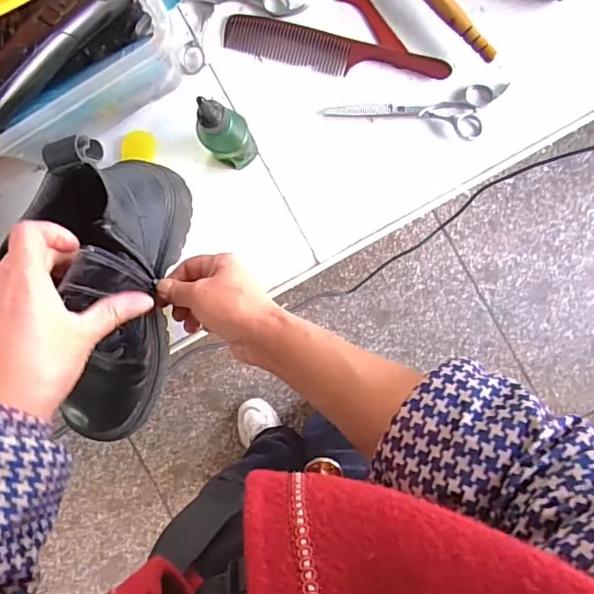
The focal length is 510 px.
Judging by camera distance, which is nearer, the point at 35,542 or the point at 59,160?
the point at 35,542

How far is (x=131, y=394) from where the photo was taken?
443 millimetres

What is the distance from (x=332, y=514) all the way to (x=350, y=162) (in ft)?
1.200

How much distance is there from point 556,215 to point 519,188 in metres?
0.109

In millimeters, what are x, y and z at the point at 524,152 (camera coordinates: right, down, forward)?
(205, -130, 461)

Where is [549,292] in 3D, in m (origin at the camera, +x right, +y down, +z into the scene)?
(0.607, -0.011, 1.233)

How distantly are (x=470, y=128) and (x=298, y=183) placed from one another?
0.164 m

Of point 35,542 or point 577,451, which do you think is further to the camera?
point 35,542

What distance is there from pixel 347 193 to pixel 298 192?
46mm

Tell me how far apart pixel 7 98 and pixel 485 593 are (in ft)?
1.416

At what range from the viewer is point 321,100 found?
1.555 ft

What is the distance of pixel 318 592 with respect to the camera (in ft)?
0.533

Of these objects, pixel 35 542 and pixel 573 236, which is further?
pixel 573 236

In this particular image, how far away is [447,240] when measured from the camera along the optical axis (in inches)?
48.68

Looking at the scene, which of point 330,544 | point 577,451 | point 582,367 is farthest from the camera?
point 582,367

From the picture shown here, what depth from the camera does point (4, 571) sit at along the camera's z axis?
0.257 metres

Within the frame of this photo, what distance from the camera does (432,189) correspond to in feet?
1.550

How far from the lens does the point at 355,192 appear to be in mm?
480

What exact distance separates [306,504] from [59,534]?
1.371 metres

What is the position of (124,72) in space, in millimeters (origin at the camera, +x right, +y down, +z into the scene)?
(-134, -175, 399)

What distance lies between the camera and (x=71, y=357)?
313 mm

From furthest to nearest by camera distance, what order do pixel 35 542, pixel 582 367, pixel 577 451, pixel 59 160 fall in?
pixel 582 367 > pixel 59 160 > pixel 35 542 > pixel 577 451

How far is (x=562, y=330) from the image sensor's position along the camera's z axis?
1229 millimetres
